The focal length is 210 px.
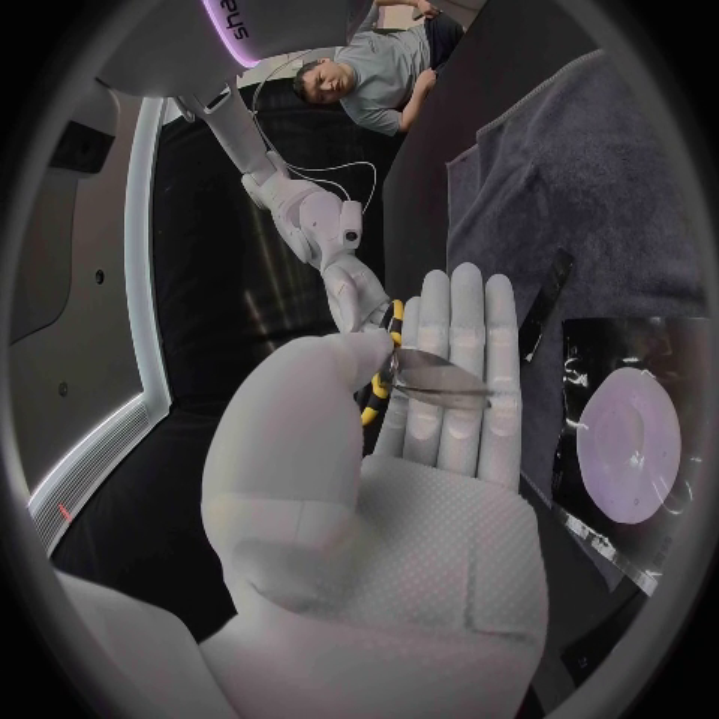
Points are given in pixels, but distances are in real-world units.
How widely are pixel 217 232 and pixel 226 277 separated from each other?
246 mm

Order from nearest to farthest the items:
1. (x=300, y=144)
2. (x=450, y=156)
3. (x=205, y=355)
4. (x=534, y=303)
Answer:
(x=534, y=303)
(x=450, y=156)
(x=300, y=144)
(x=205, y=355)

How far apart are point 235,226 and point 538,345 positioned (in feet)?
4.778

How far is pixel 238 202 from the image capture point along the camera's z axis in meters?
0.975

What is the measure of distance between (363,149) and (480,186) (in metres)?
1.300

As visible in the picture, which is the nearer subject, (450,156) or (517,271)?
(517,271)

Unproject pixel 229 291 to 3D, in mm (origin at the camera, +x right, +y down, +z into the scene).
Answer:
(-878, -369, 1140)

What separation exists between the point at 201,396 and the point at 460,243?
1812 millimetres

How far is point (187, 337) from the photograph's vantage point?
1.145 metres

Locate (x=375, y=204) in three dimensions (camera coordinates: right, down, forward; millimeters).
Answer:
(78, -817, 1172)

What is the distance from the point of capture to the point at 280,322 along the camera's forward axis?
1.294 meters

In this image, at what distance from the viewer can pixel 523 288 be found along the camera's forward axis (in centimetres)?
15.1

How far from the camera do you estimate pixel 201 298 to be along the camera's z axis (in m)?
1.094

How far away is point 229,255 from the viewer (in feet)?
3.500

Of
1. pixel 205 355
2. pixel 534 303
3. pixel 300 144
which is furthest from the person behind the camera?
pixel 205 355

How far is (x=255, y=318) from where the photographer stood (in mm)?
1244

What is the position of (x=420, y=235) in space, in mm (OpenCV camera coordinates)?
(117, -206, 377)

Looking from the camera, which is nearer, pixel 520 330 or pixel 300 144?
pixel 520 330

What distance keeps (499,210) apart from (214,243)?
146.4 centimetres

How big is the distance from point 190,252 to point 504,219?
1.593m

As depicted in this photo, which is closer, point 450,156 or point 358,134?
point 450,156

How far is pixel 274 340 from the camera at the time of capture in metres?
1.320

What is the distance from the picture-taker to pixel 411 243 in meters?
0.426
